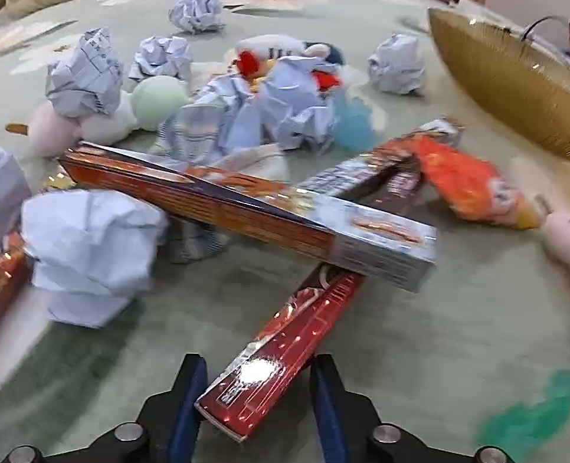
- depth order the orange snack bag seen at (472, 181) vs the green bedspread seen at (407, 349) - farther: orange snack bag
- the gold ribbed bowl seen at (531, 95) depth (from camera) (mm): 210
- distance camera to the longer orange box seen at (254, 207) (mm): 121
